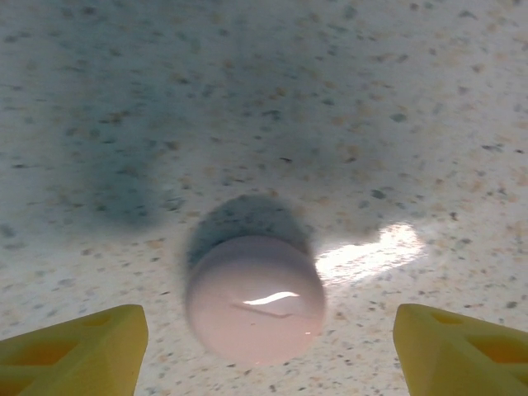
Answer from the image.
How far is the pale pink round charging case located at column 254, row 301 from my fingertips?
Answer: Around 1.4 cm.
